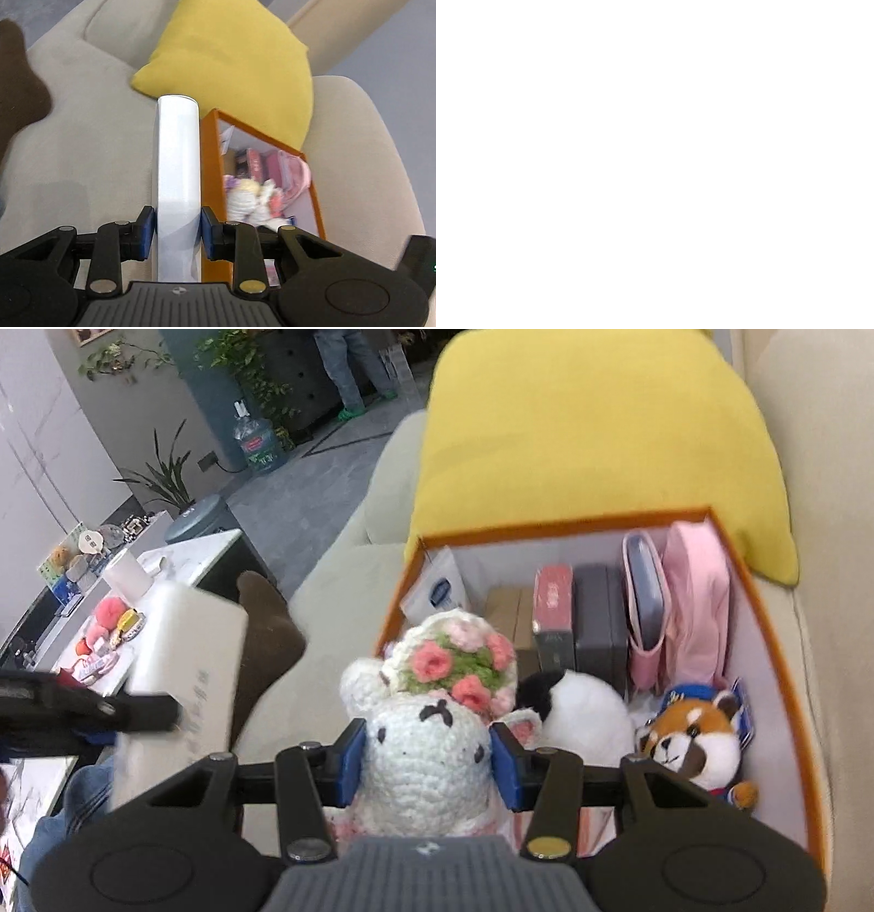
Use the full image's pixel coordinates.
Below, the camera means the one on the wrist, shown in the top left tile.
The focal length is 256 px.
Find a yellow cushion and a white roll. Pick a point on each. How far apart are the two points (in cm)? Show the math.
Yellow cushion: pixel (232, 54), depth ≈ 49.7 cm
White roll: pixel (178, 159), depth ≈ 14.0 cm
Offset in the image plane ≈ 23.5 cm
Depth offset = 49.7 - 14.0 = 35.7 cm
Distance = sqrt(offset in the image plane^2 + depth offset^2) = sqrt(23.5^2 + 35.7^2) = 42.7 cm
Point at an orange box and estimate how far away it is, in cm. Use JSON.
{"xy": [211, 169], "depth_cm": 30.5}
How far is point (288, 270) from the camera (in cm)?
7.5
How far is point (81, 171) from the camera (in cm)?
34.2
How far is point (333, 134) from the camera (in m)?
0.597
